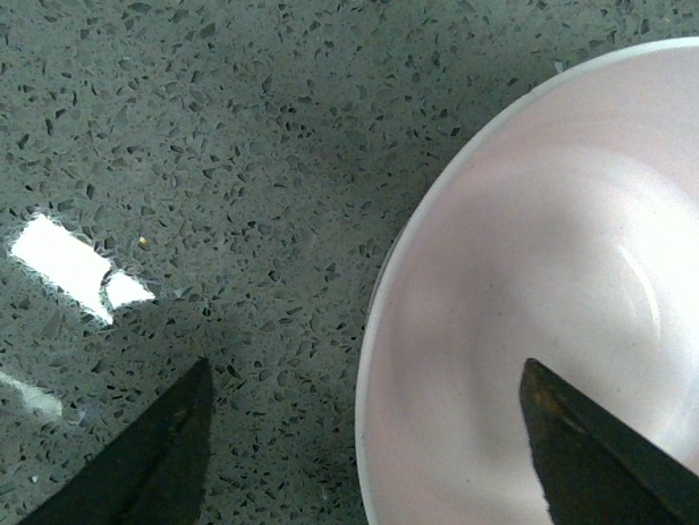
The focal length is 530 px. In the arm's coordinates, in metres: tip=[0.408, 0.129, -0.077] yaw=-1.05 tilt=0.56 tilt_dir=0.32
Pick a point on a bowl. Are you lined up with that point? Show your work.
Bowl: pixel (570, 243)
Going straight down, the gripper lands at: (335, 353)
Gap right in the image ≈ 0.057 m
Gap up in the image ≈ 0.026 m
Image right, in the arm's axes = (cos(yaw), sin(yaw)) = (cos(-1.05), sin(-1.05)) = (0.498, -0.867)
Image up, in the arm's axes = (-sin(yaw), cos(yaw)) = (0.867, 0.498)
Move = gap right * image right + gap up * image up = 0.057 * (0.498, -0.867) + 0.026 * (0.867, 0.498) = (0.051, -0.036) m
Goal = tip + move = (0.408, 0.129) + (0.051, -0.036) = (0.459, 0.093) m
Length of the move = sqrt(0.051^2 + (-0.036)^2) = 0.062 m
Lined up (within 0.02 m)? 0.062 >= 0.02, so no
